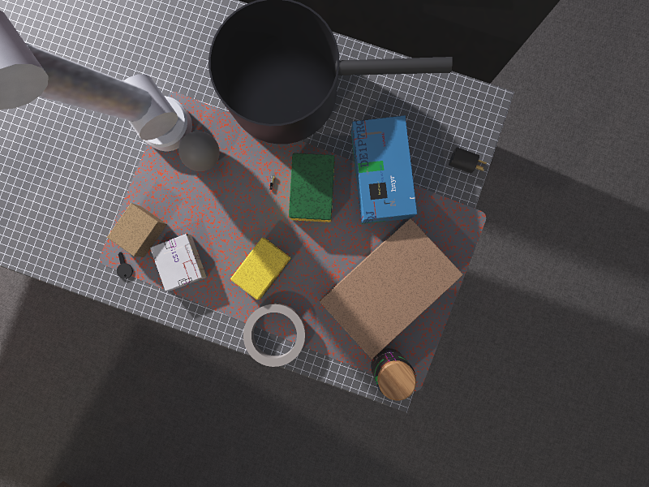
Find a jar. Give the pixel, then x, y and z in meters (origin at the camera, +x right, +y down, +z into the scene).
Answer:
(393, 374), at (0.101, 0.191, 0.698)

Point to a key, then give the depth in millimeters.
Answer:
(123, 268), 828 millimeters

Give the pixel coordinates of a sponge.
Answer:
(260,269)

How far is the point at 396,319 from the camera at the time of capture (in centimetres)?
77.4

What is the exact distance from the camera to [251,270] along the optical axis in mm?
792

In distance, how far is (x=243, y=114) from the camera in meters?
0.839

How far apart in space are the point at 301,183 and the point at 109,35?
445 mm

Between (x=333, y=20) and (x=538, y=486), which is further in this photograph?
(x=538, y=486)

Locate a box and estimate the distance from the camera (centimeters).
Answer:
(383, 170), 76.6 centimeters

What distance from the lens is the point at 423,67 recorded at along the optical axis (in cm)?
70.3

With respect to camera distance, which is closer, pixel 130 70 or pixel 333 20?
pixel 130 70

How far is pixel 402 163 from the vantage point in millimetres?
766

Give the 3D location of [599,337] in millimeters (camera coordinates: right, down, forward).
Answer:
(858, 293, 1498)

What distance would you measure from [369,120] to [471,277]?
897mm

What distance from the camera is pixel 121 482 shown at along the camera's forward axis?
1501 mm

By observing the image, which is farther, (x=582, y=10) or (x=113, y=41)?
(x=582, y=10)

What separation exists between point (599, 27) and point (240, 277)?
4.888 ft

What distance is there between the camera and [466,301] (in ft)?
4.963

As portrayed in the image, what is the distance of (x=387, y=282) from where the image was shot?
30.63 inches

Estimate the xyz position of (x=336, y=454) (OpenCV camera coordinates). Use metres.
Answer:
(0.037, 0.656, 1.494)

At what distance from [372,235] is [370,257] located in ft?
0.194
